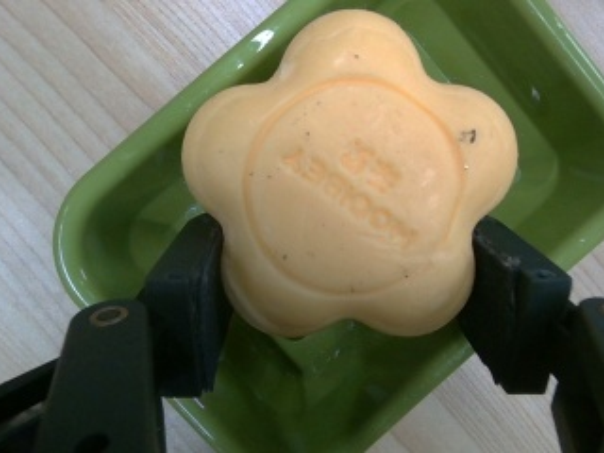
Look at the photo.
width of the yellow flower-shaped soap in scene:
5.8 centimetres
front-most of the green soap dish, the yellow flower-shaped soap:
The yellow flower-shaped soap
